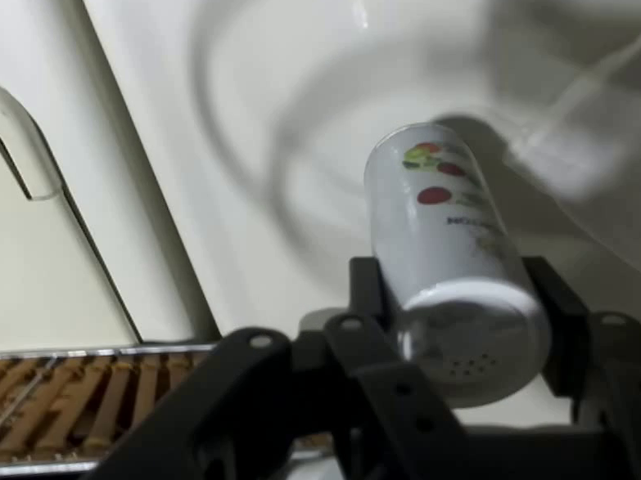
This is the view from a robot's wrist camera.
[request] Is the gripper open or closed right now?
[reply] It is closed around a white container.
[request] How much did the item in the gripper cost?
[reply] Can't tell from the photo.
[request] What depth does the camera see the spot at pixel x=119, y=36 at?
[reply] 23.7 centimeters
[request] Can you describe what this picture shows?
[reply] A black gripper holds a white cylindrical container with holes in its end and colourful pictures on its side, over a white surface with some brown slats at the lower left.
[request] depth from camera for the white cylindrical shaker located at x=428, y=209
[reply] 16.2 centimeters
